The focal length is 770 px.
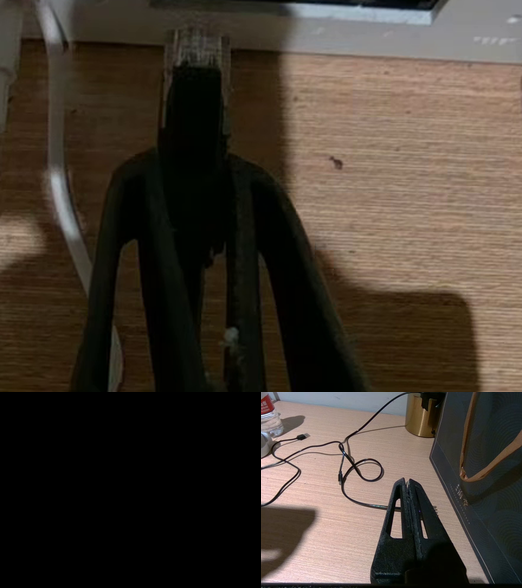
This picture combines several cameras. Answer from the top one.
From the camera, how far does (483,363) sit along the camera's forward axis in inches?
6.33

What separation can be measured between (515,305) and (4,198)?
10.6 cm

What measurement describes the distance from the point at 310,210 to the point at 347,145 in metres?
0.02

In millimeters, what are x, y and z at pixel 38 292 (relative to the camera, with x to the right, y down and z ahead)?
(-44, 19, 148)

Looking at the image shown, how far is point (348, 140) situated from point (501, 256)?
0.04 m

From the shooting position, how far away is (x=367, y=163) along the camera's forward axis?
17.0cm

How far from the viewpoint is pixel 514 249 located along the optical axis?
170 millimetres

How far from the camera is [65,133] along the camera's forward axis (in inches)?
6.29

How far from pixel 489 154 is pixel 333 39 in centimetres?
4.2

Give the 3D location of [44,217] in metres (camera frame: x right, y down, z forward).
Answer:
(-0.044, 0.004, 0.153)

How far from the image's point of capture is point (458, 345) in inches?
6.34

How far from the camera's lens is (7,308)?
0.15m

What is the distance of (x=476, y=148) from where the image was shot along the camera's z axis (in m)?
0.17

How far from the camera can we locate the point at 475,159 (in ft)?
0.57

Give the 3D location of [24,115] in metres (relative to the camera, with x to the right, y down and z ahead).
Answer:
(-0.050, -0.017, 0.158)

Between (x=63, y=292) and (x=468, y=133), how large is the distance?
93mm

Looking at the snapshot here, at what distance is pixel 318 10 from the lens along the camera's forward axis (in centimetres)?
15.7
